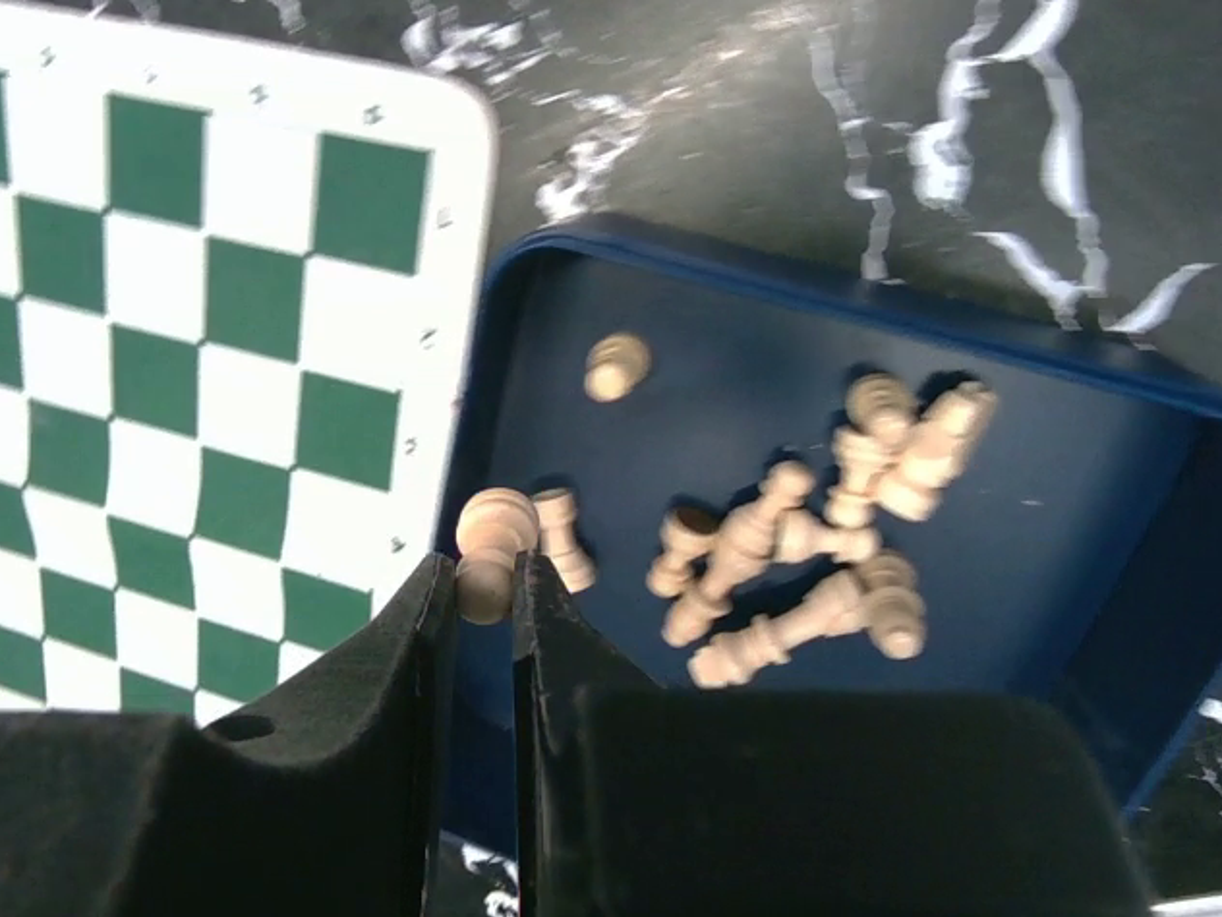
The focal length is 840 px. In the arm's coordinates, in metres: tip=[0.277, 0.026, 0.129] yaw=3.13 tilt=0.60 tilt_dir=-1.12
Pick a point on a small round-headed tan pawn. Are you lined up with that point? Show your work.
Small round-headed tan pawn: pixel (619, 356)
Where the gripper would land, going straight down: (483, 572)
Gap right in the picture ≈ 0.006 m
Gap up in the picture ≈ 0.019 m
Picture right, in the arm's axes = (cos(yaw), sin(yaw)) = (cos(3.13), sin(3.13)) = (-1.000, 0.012)
Picture up, in the arm's axes = (-sin(yaw), cos(yaw)) = (-0.012, -1.000)
Move = gap right * picture right + gap up * picture up = 0.006 * (-1.000, 0.012) + 0.019 * (-0.012, -1.000) = (-0.006, -0.019) m
Target = tip + move = (0.277, 0.026) + (-0.006, -0.019) = (0.271, 0.007) m
Distance to move = sqrt((-0.006)^2 + (-0.019)^2) = 0.01992 m
Lined up (within 0.02 m)? 0.01992 < 0.02, so yes
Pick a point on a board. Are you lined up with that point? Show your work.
Board: pixel (95, 240)
Where the gripper would land, going straight down: (483, 572)
Gap right in the picture ≈ -0.175 m
Gap up in the picture ≈ 0.045 m
Picture right, in the arm's axes = (cos(yaw), sin(yaw)) = (cos(3.13), sin(3.13)) = (-1.000, 0.012)
Picture up, in the arm's axes = (-sin(yaw), cos(yaw)) = (-0.012, -1.000)
Move = gap right * picture right + gap up * picture up = -0.175 * (-1.000, 0.012) + 0.045 * (-0.012, -1.000) = (0.174, -0.047) m
Target = tip + move = (0.277, 0.026) + (0.174, -0.047) = (0.451, -0.021) m
Distance to move = sqrt(0.174^2 + (-0.047)^2) = 0.180 m
Lined up (within 0.02 m)? 0.180 >= 0.02, so no
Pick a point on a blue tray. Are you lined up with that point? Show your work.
Blue tray: pixel (1103, 556)
Where the gripper would land, going straight down: (483, 572)
Gap right in the picture ≈ 0.141 m
Gap up in the picture ≈ -0.032 m
Picture right, in the arm's axes = (cos(yaw), sin(yaw)) = (cos(3.13), sin(3.13)) = (-1.000, 0.012)
Picture up, in the arm's axes = (-sin(yaw), cos(yaw)) = (-0.012, -1.000)
Move = gap right * picture right + gap up * picture up = 0.141 * (-1.000, 0.012) + (-0.032) * (-0.012, -1.000) = (-0.141, 0.034) m
Target = tip + move = (0.277, 0.026) + (-0.141, 0.034) = (0.136, 0.060) m
Distance to move = sqrt((-0.141)^2 + 0.034^2) = 0.145 m
Lined up (within 0.02 m)? 0.145 >= 0.02, so no
